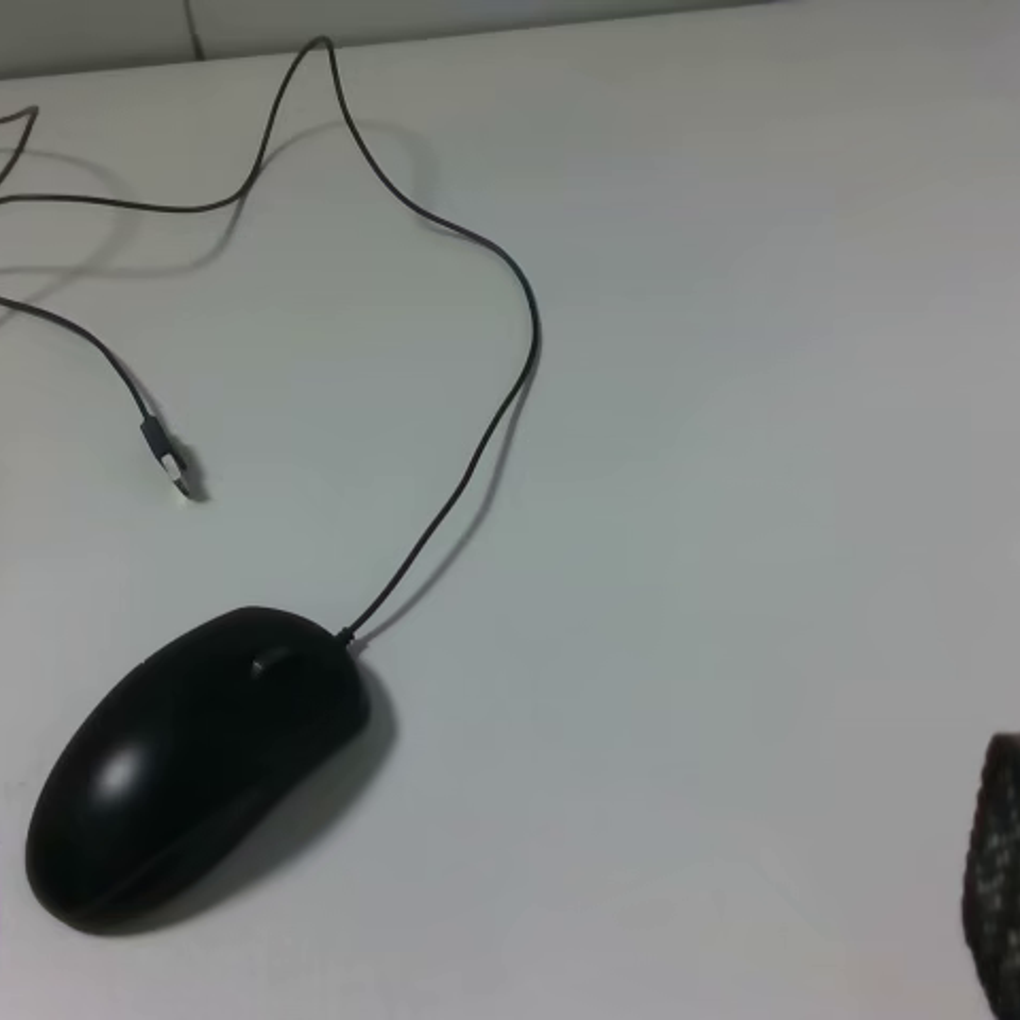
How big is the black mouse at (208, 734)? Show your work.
Actual size ≈ 11.0 cm
Edges: (37, 894), (322, 630)
Size in the image = sqrt((322 - 37)^2 + (894 - 630)^2) = 388 px
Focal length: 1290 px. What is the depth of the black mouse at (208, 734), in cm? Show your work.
Depth = focal length * actual size / size in the image = 1290 * 11.0 / 388 = 36.6 cm
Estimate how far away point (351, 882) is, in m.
0.38
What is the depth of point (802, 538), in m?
0.45
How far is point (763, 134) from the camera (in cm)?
59.7
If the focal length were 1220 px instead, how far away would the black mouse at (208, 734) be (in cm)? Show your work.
Depth = focal length * actual size / size in the image = 1220 * 11.0 / 388 = 34.6 cm
